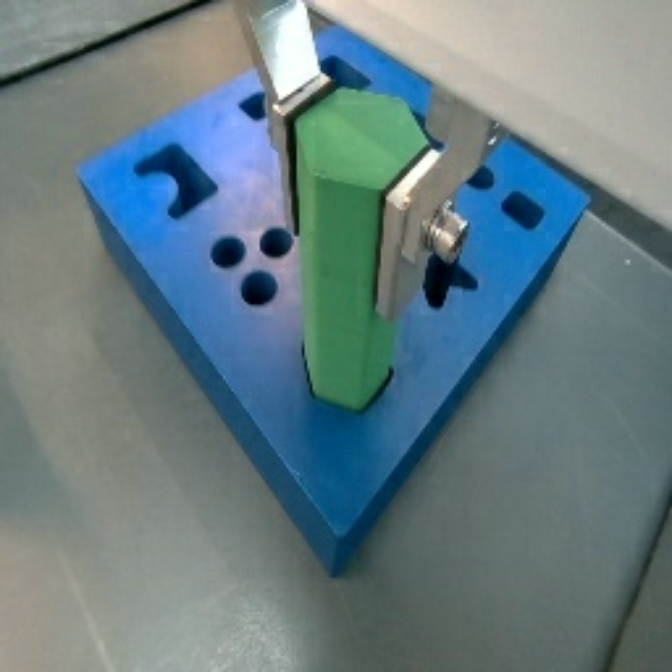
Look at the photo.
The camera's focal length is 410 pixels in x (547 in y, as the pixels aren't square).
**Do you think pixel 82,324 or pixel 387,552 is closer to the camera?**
pixel 387,552

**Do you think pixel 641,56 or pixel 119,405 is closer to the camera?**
pixel 641,56

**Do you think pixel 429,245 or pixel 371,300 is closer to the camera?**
pixel 429,245

